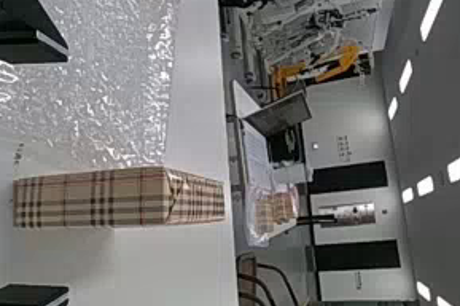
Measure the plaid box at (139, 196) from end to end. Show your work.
Physical span ~ 13.7 cm
Endpoints: (14, 202), (224, 193)
Span in the image = sqrt((224 - 14)**2 + (202 - 193)**2) = 210 px
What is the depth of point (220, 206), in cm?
26.2
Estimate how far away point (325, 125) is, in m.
6.460
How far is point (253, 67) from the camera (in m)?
4.495
